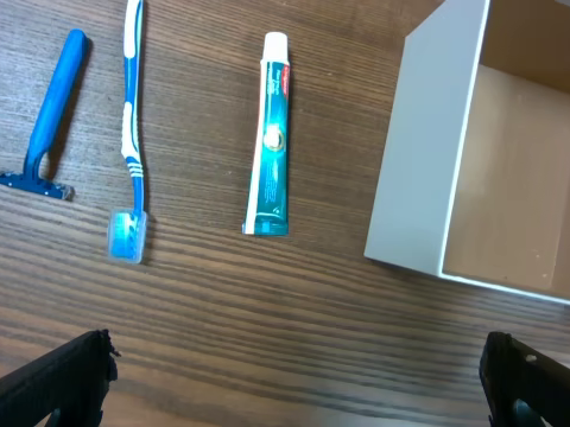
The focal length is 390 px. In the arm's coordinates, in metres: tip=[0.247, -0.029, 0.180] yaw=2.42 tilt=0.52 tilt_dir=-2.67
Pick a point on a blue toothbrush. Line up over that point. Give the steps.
Blue toothbrush: pixel (127, 227)
Spot straight below the gripper: (243, 265)
Offset right in the image ≈ -0.078 m
Offset up in the image ≈ 0.029 m
Image right, in the arm's axes = (cos(yaw), sin(yaw)) = (cos(2.42), sin(2.42)) = (-0.751, 0.661)
Image up, in the arm's axes = (-sin(yaw), cos(yaw)) = (-0.661, -0.751)
Move = offset right × image right + offset up × image up = -0.078 × (-0.751, 0.661) + 0.029 × (-0.661, -0.751) = (0.039, -0.073) m
New position = tip + move = (0.247, -0.029) + (0.039, -0.073) = (0.286, -0.102) m
Length of the move = √(0.039² + (-0.073)²) = 0.083 m
Lined up before moving (within 0.02 m)? 0.083 ≥ 0.02, so no
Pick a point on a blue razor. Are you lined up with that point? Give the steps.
Blue razor: pixel (25, 182)
Spot straight below the gripper: (243, 265)
Offset right in the image ≈ -0.141 m
Offset up in the image ≈ 0.057 m
Image right, in the arm's axes = (cos(yaw), sin(yaw)) = (cos(2.42), sin(2.42)) = (-0.751, 0.661)
Image up, in the arm's axes = (-sin(yaw), cos(yaw)) = (-0.661, -0.751)
Move = offset right × image right + offset up × image up = -0.141 × (-0.751, 0.661) + 0.057 × (-0.661, -0.751) = (0.068, -0.136) m
New position = tip + move = (0.247, -0.029) + (0.068, -0.136) = (0.315, -0.165) m
Length of the move = √(0.068² + (-0.136)²) = 0.152 m
Lined up (within 0.02 m)? 0.152 ≥ 0.02, so no
